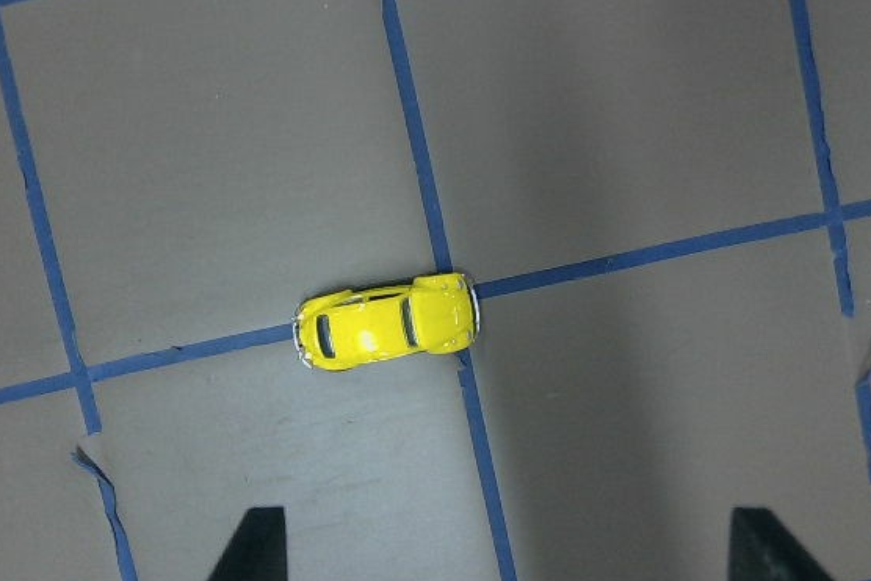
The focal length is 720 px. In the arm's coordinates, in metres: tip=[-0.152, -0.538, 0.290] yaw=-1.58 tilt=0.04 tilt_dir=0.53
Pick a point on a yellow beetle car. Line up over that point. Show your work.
Yellow beetle car: at (350, 328)
Going straight down, the gripper lands at: (477, 327)
Error right in the image ~ -0.074 m
Error up in the image ~ 0.003 m
Image right, in the arm's axes = (cos(yaw), sin(yaw)) = (cos(-1.58), sin(-1.58)) = (-0.009, -1.000)
Image up, in the arm's axes = (-sin(yaw), cos(yaw)) = (1.000, -0.009)
Move = error right * image right + error up * image up = -0.074 * (-0.009, -1.000) + 0.003 * (1.000, -0.009) = (0.004, 0.074) m
Target = tip + move = (-0.152, -0.538) + (0.004, 0.074) = (-0.148, -0.464) m
Distance to move = sqrt(0.004**2 + 0.074**2) = 0.074 m
Lined up before moving (within 0.02 m)? 0.074 >= 0.02, so no
